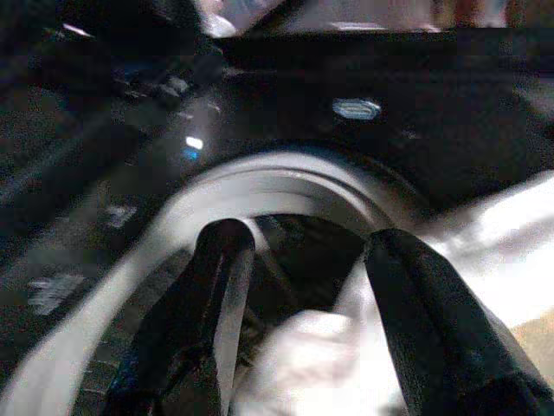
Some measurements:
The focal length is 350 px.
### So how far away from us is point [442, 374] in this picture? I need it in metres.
0.060 metres.

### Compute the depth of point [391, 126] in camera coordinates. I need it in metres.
0.329 metres.

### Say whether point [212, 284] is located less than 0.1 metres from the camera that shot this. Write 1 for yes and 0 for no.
1

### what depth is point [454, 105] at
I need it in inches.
11.0 inches.

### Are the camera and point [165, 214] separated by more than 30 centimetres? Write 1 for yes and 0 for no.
1

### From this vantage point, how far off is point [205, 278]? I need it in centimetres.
7.3 centimetres.

